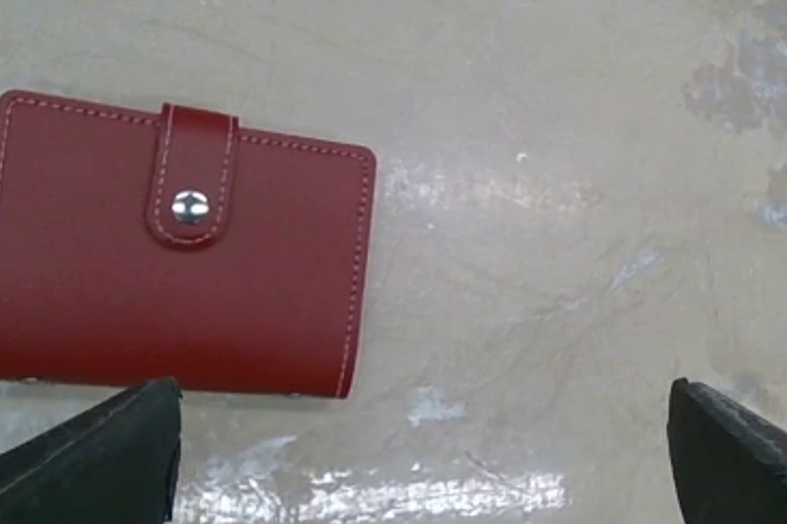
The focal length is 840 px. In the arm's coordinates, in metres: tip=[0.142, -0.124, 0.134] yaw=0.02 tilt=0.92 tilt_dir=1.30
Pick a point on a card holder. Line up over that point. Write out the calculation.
Card holder: pixel (173, 245)
Where the gripper would land: (309, 353)
Offset right in the picture ≈ -0.038 m
Offset up in the picture ≈ 0.031 m
Picture right, in the arm's axes = (cos(yaw), sin(yaw)) = (cos(0.02), sin(0.02)) = (1.000, 0.020)
Picture up, in the arm's axes = (-sin(yaw), cos(yaw)) = (-0.020, 1.000)
Move = offset right × picture right + offset up × picture up = -0.038 × (1.000, 0.020) + 0.031 × (-0.020, 1.000) = (-0.039, 0.030) m
Goal = tip + move = (0.142, -0.124) + (-0.039, 0.030) = (0.103, -0.094) m
Length of the move = √((-0.039)² + 0.030²) = 0.049 m
Lined up before moving (within 0.02 m)? 0.049 ≥ 0.02, so no
